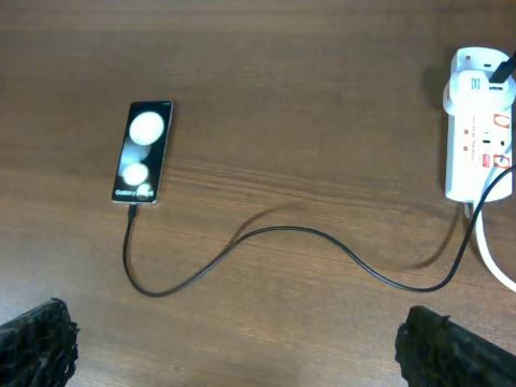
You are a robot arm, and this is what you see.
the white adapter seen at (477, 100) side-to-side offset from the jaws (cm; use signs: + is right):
+27.5
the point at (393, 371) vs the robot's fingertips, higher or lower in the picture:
lower
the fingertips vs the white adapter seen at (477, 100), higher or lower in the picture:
lower
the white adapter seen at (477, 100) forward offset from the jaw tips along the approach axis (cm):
34.2
